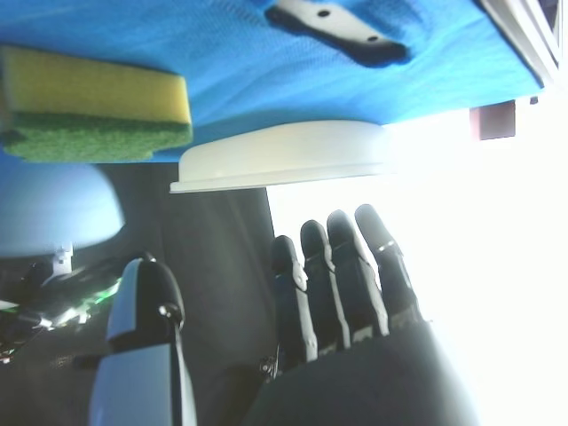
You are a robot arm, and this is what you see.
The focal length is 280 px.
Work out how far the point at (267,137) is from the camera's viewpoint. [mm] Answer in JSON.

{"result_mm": 227}

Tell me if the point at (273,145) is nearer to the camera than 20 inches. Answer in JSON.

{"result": true}

